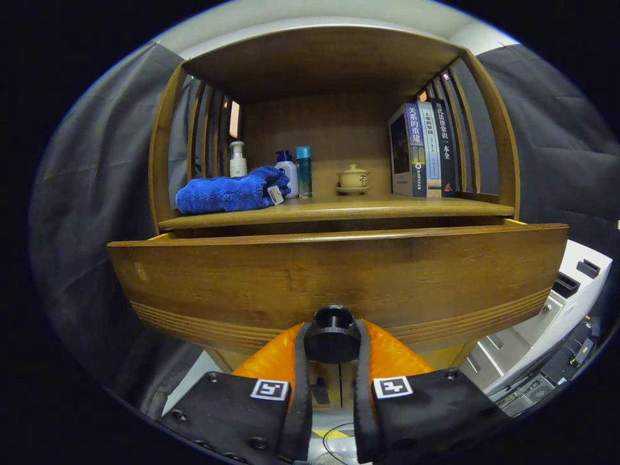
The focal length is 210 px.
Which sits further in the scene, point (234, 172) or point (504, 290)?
point (234, 172)

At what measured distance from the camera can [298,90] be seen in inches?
19.83

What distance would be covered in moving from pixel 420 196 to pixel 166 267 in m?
0.449

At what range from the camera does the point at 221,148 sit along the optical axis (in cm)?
46.5

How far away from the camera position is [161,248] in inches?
6.71

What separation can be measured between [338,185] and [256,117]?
377 mm

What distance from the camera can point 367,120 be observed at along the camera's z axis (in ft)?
1.761

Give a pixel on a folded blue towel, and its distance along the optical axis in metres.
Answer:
(231,193), 0.296 metres

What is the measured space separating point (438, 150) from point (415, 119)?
92 millimetres

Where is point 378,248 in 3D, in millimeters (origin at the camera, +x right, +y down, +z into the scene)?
(49, 13, 144)

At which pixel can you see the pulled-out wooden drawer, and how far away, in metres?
(237,277), 0.162 metres

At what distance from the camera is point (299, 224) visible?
0.857 ft

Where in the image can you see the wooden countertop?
(367, 208)

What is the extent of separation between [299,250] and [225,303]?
9.3cm

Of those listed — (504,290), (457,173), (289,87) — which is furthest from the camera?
(289,87)

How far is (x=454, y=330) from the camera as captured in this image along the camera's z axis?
14.7cm

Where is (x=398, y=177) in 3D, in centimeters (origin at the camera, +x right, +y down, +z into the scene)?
(22.4, -16.6, 49.9)

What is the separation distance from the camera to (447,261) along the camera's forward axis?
0.140m

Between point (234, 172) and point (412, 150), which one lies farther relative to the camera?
point (234, 172)

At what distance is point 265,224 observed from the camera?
265mm

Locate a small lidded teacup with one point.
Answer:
(353, 177)
